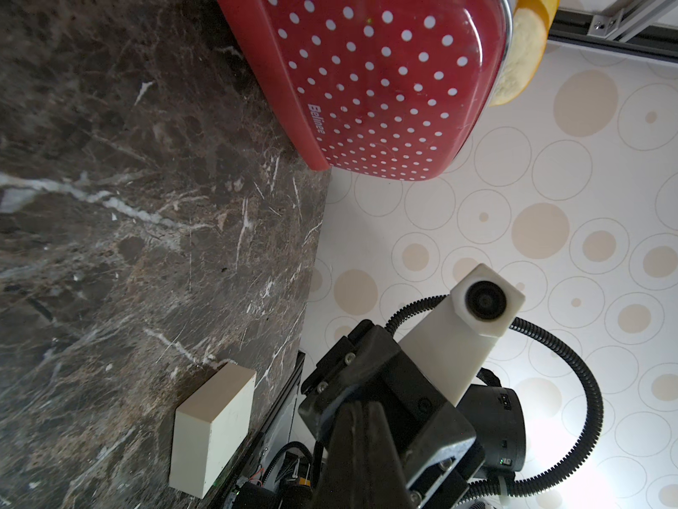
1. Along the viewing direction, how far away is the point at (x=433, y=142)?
The depth is 25.7 cm.
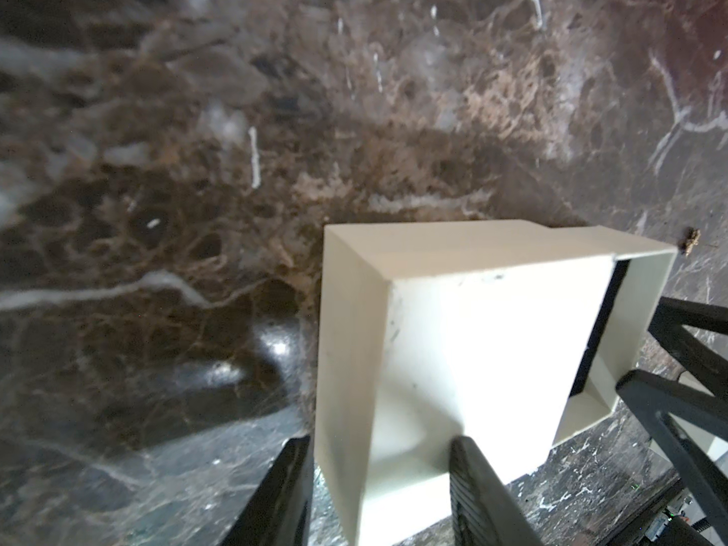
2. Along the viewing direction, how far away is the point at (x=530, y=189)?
The depth is 12.4 cm.
